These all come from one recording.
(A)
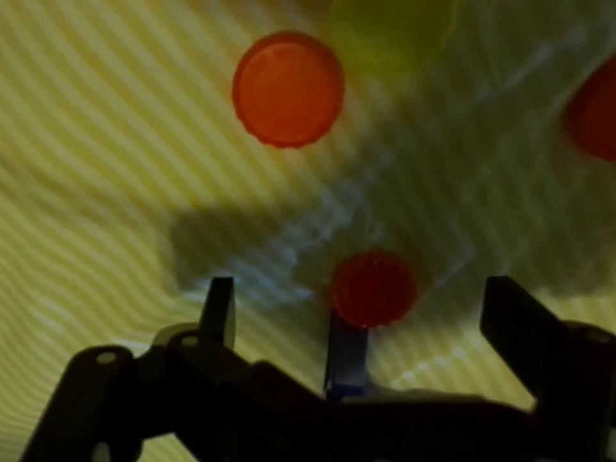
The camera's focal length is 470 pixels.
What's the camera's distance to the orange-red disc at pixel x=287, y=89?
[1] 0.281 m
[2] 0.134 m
[2]
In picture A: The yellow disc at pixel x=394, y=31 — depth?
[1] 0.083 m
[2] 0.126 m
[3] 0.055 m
[2]
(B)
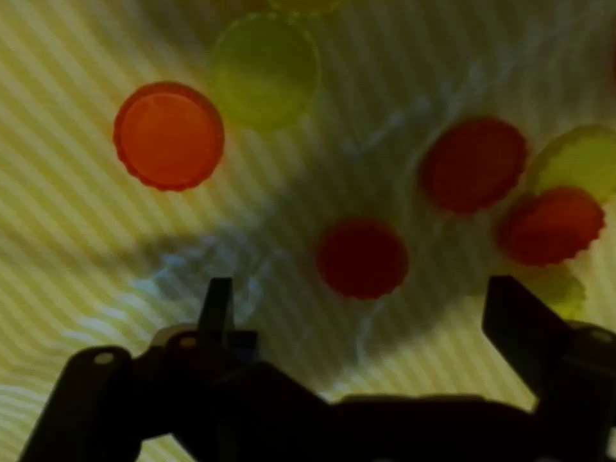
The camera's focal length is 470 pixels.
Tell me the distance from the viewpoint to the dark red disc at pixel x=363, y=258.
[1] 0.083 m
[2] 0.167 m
[2]
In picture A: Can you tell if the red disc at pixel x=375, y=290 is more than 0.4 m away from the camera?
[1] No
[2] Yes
[1]
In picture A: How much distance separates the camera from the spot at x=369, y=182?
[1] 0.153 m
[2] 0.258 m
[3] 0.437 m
[1]
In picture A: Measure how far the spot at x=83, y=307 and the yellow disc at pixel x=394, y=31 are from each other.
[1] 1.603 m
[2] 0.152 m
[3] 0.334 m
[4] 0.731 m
[2]
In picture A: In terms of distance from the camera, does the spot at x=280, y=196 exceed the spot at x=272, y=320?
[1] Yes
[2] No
[2]
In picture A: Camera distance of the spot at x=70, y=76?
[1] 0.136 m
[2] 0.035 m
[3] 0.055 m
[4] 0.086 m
[1]
